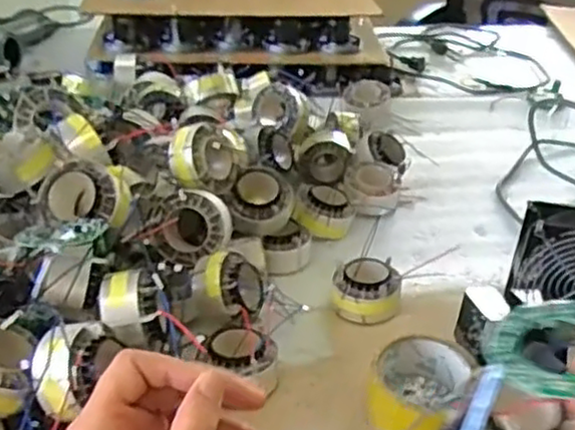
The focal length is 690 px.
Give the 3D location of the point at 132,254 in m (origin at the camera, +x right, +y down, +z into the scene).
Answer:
(-0.131, 0.035, 0.613)

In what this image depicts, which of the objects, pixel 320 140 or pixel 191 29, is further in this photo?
pixel 191 29

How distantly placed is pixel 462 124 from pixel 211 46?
409mm

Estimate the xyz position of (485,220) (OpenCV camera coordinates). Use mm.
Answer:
(238, 5, 818)

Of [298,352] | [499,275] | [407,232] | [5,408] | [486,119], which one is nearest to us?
[5,408]

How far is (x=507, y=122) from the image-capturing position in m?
1.062

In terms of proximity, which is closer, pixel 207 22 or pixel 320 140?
pixel 320 140

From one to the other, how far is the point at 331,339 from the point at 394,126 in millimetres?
474

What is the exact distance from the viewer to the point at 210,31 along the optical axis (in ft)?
3.841

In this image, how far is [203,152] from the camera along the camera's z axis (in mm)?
659

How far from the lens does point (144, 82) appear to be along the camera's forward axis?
3.178ft

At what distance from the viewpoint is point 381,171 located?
2.687 feet

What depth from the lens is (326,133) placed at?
2.859 ft

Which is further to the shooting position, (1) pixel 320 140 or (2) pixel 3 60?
(2) pixel 3 60

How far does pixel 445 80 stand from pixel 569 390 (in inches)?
37.73

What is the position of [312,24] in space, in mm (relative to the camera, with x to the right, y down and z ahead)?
(43, -299, 1140)

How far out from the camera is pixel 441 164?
93.0 centimetres

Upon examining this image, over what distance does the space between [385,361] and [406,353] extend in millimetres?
20

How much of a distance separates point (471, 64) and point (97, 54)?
63.6cm

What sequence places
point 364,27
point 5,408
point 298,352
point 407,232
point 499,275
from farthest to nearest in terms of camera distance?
1. point 364,27
2. point 407,232
3. point 499,275
4. point 298,352
5. point 5,408

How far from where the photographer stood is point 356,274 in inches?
25.11

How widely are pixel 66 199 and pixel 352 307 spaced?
0.261 metres

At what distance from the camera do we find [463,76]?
120.9cm
